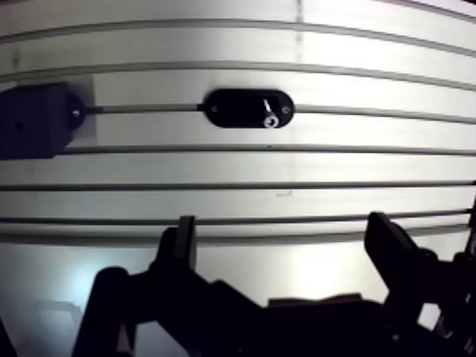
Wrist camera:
How wide does the hand have to open to take the black holder @ (226, 107) (inches)? about 1.8 in
how long the black holder @ (226, 107) is (inches)? about 4.3 in
Which lies at the greater depth: the block @ (41, 133) or the bolt @ (267, 112)? the bolt
